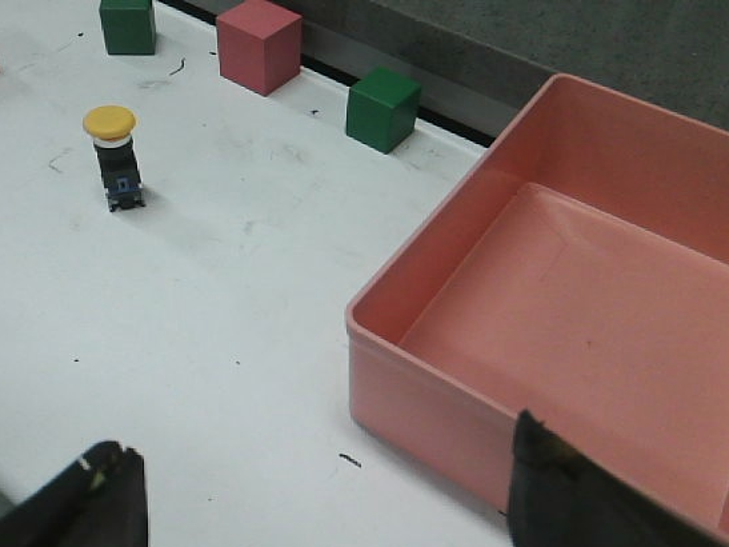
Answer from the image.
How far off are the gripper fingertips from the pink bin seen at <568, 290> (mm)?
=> 438 mm
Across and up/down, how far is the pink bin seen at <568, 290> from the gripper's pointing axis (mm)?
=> right by 192 mm and down by 96 mm
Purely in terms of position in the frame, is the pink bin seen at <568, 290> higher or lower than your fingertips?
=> higher
